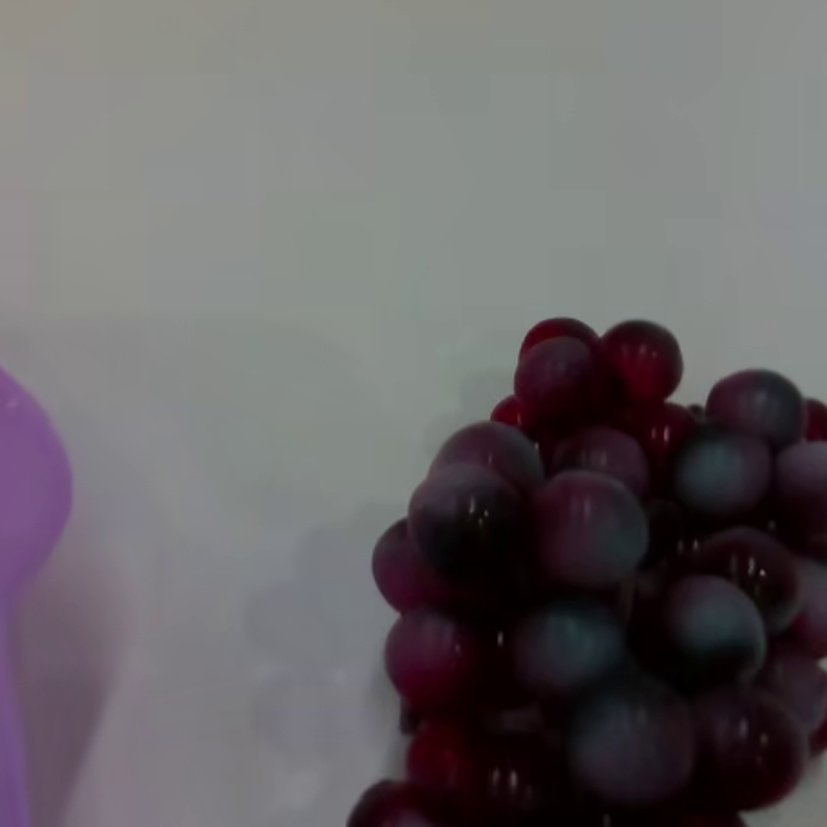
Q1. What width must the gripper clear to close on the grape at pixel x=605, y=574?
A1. approx. 1.8 centimeters

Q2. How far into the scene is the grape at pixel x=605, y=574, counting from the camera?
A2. approx. 17.7 centimeters

